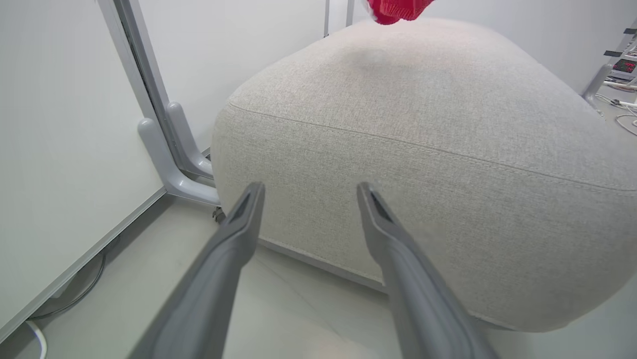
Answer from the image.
Input: How far back from the lens is the spot at (314,131)? A rough figure will do. Tell me briefly.
Output: Depth: 0.29 m.
Input: I'd like to know the distance between the spot at (314,131) and the spot at (568,305). A rough figure will do. Tell me briefly.
Output: Roughly 0.34 m.
Input: please estimate depth for the spot at (568,305)
A rough figure will do. Tell me briefly.
Output: 0.25 m or so.
